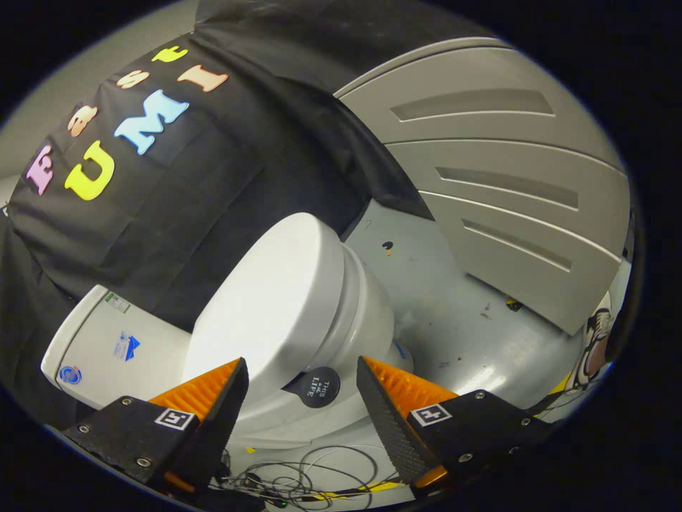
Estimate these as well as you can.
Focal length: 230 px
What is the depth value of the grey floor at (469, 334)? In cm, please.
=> ~38.6 cm
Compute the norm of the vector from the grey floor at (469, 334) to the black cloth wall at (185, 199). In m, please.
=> ~1.091 m
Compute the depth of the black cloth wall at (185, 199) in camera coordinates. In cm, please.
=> ~79.5 cm
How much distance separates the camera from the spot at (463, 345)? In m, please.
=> ~0.379 m
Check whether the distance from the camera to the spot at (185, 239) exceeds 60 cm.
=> yes
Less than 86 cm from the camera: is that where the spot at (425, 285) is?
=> yes
